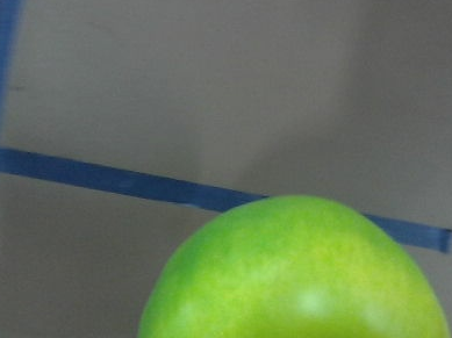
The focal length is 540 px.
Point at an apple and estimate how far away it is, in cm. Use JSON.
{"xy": [294, 332], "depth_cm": 12.3}
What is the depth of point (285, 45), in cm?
20.5
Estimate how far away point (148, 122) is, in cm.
20.6
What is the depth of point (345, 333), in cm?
12.3
